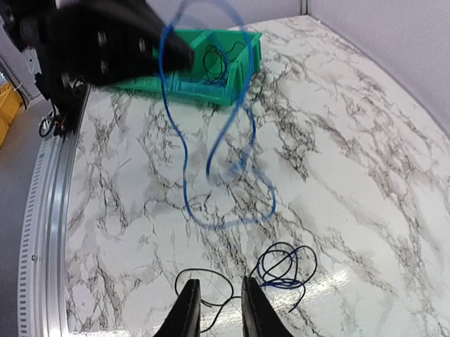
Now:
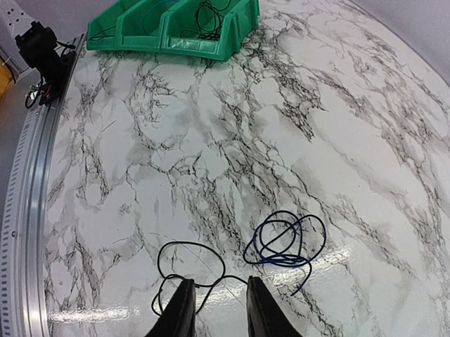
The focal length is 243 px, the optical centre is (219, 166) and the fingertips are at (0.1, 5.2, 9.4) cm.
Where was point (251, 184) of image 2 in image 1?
[254, 220]
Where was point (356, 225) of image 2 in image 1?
[344, 253]
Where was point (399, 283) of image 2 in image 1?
[382, 301]
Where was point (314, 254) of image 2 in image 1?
[308, 278]
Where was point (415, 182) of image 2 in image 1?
[397, 214]
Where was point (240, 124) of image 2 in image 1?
[244, 166]
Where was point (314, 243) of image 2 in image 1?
[308, 268]
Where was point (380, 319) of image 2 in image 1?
[366, 331]
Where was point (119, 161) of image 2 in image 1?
[137, 197]
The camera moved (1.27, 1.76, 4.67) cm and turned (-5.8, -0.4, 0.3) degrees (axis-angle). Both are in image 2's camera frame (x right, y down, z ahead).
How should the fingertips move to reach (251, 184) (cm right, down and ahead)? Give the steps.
Same point in image 1: (254, 220)
Lens distortion: small
Corrected for the turn = (254, 220) rotated by (5.8, 0.4, -0.3) degrees = (255, 195)
Shift in y = 195 - 184 = 11 px
Pixels from centre = 195 - 166 = 29 px
Depth = (focal length * move down - pixels from centre * move ahead) / shift = (243 * 1.76 - 29 * 4.67) / 11 = (427.68 - 135.43) / 11 = 292.25 / 11 = 26.6 cm
Right of the camera = (x - centre x) * depth / focal length = (251 - 219) * 26.6 / 243 = 3.5 cm
Down from the camera = (y - centre y) * depth / focal length = (184 - 166) * 26.6 / 243 = 2.0 cm
From the fingertips = (right, down, depth) - fingertips = (3.5, 2.0, 26.6) - (0.1, 5.2, 9.4) = (3.4, -3.2, 17.2) cm
Between the fingers? no
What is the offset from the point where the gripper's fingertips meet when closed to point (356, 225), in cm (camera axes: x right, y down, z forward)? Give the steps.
Same point in image 1: (344, 253)
Lens distortion: large, but it has little effect on this depth
Corrected for the turn = (344, 253) rotated by (5.8, 0.4, -0.3) degrees = (343, 226)
Shift in x = 343 - 356 = -13 px
Pixels from centre = 343 - 219 = 124 px
Depth = (focal length * move right - pixels from centre * move ahead) / shift = (243 * 1.27 - 124 * 4.67) / (-13) = (308.61 - 579.08) / (-13) = -270.47 / (-13) = 20.8 cm
Right of the camera ≈ 13.5 cm
Down from the camera ≈ 5.8 cm
From the fingertips = (right, down, depth) - fingertips = (13.5, 5.8, 20.8) - (0.1, 5.2, 9.4) = (13.4, 0.6, 11.4) cm
Between the fingers? no
